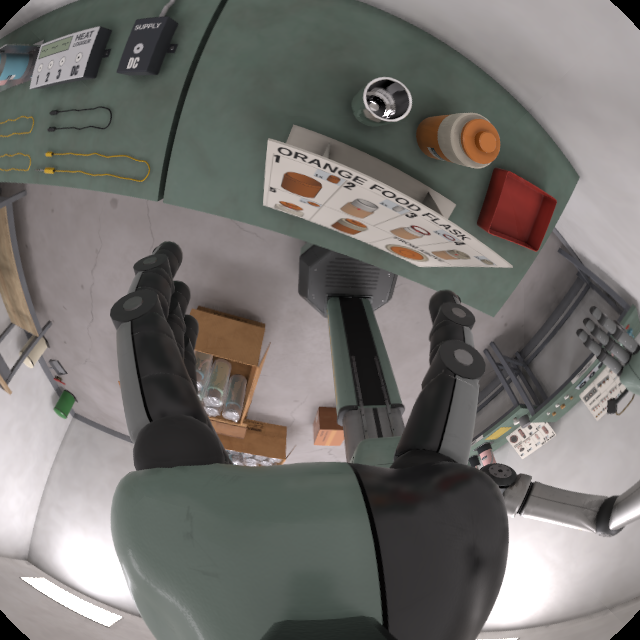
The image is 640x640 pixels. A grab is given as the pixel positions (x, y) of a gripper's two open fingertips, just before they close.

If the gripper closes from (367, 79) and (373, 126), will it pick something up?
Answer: Yes

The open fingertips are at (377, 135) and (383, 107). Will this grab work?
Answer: Yes

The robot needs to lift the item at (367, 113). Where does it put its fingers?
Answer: [[355, 92], [379, 126]]

